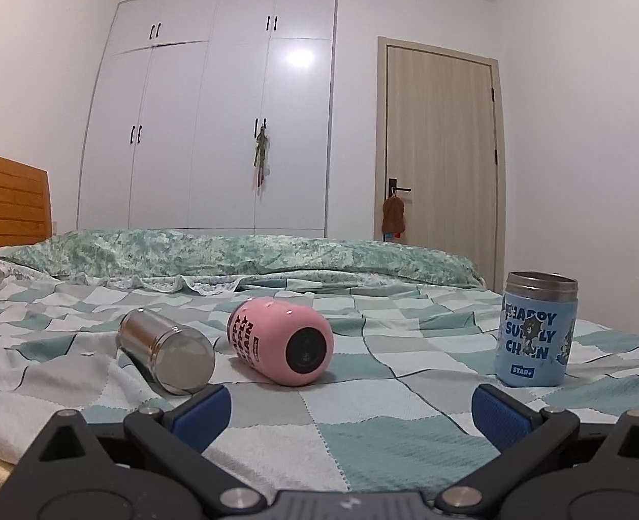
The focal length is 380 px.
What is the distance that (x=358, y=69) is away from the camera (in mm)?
2315

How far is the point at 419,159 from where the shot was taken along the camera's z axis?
7.721ft

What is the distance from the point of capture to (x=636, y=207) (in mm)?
1238

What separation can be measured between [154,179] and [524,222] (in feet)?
7.876

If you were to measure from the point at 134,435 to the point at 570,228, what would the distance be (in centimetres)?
217.6

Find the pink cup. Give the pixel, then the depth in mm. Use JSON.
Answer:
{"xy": [281, 341], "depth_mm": 340}

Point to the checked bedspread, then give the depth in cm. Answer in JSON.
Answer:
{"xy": [395, 443], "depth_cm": 21.9}

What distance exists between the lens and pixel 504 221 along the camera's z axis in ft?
7.848

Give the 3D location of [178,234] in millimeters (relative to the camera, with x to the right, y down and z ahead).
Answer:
(-518, -101, 1328)

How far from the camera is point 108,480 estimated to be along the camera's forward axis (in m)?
0.056

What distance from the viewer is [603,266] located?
1.463m

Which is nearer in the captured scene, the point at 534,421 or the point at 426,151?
the point at 534,421

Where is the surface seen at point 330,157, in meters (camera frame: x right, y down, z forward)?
(0.061, -0.643, 2.323)

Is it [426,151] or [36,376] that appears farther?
[426,151]

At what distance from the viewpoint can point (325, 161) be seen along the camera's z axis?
2321mm

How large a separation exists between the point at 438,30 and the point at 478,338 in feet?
8.647

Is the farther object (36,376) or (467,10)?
(467,10)

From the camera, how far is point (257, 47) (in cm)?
227.5

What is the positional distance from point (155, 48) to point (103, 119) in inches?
24.34
